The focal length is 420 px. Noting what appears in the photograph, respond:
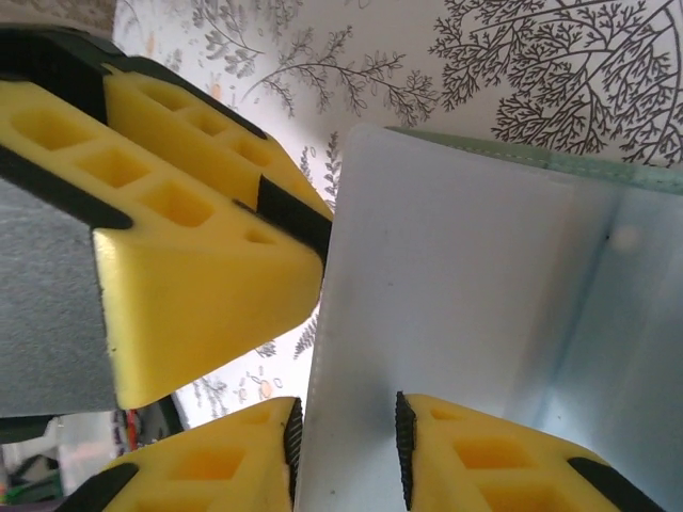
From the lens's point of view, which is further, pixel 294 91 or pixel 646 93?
pixel 294 91

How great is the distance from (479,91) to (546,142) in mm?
26

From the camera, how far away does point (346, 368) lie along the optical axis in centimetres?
8.9

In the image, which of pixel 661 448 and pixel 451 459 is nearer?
pixel 451 459

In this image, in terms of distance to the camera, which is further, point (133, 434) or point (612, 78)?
point (133, 434)

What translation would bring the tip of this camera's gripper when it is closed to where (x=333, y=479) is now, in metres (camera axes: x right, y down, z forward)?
(-0.004, 0.016, 0.003)

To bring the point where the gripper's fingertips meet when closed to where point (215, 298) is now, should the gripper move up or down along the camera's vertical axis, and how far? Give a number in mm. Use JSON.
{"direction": "up", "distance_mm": 29}

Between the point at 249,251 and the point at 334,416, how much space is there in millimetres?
45

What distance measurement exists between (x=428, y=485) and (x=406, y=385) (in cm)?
2.8

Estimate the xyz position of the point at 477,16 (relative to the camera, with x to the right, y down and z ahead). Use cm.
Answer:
(3.9, -7.0, 12.1)

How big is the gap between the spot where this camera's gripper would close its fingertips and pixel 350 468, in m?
0.01

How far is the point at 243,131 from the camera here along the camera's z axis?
104mm

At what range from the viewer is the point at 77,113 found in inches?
2.85

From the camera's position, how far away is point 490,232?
0.09 meters

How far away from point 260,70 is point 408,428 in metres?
0.19

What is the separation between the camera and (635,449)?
0.09 m

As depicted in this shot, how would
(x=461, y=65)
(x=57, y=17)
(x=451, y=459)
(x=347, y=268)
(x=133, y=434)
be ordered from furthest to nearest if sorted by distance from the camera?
(x=57, y=17) > (x=133, y=434) > (x=461, y=65) > (x=347, y=268) > (x=451, y=459)

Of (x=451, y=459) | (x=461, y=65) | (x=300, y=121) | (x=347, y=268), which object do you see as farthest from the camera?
(x=300, y=121)

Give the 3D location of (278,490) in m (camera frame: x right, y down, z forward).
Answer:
(-0.010, 0.036, 0.064)

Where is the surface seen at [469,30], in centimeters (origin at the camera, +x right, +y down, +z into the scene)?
(3.7, -6.7, 12.3)

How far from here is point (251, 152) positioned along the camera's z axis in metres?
0.10

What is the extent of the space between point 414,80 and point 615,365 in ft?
0.34

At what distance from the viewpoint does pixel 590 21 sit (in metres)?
0.10

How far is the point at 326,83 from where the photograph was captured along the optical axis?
173 mm

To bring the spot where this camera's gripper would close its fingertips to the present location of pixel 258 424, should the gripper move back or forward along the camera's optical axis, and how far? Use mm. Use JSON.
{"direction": "back", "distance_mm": 17}

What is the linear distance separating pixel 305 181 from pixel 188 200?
3.4cm

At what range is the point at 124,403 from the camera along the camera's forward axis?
0.07 metres
